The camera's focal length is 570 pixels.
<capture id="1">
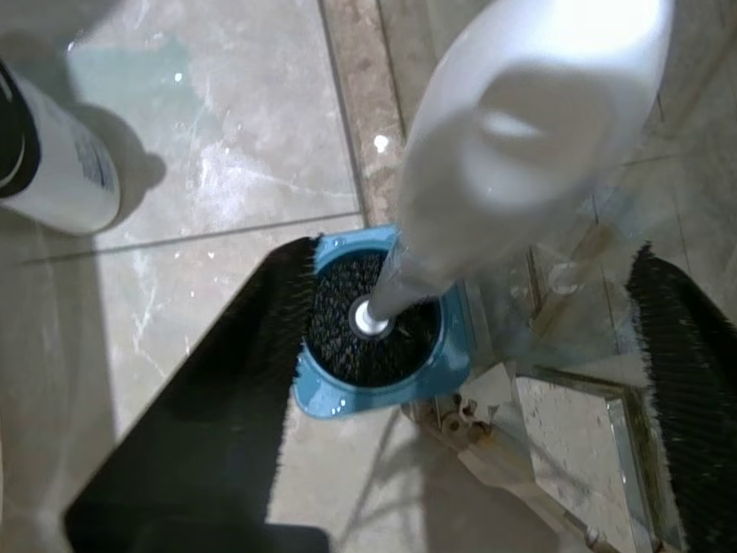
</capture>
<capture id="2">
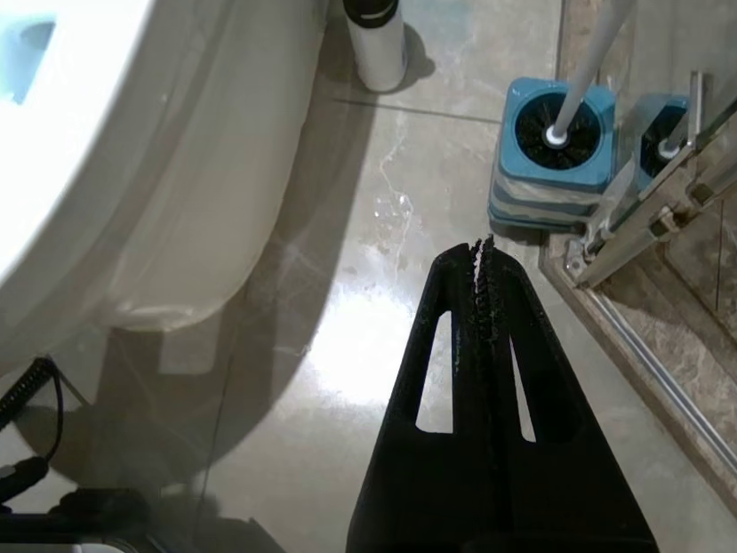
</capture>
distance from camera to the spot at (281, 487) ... 0.643 metres
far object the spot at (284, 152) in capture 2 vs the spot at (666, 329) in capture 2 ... the spot at (284, 152) in capture 2
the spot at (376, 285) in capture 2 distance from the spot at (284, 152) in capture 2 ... 0.192 metres
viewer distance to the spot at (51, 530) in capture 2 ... 0.424 metres
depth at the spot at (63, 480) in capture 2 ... 0.668 metres
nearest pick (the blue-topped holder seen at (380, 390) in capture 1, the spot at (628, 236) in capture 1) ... the blue-topped holder seen at (380, 390) in capture 1
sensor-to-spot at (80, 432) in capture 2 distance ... 0.682 metres
